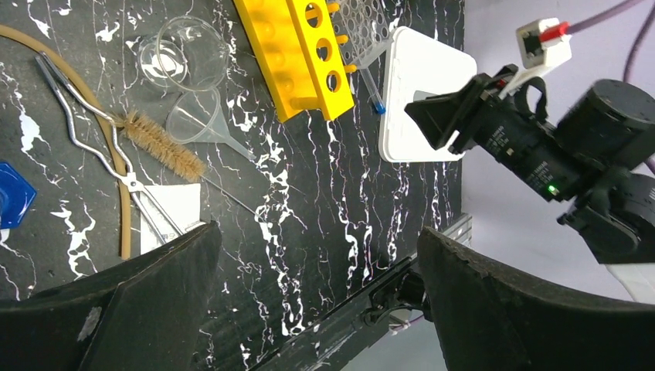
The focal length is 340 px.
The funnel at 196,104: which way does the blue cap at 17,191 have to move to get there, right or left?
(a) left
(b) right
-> (b) right
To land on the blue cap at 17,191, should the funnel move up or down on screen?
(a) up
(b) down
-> (b) down
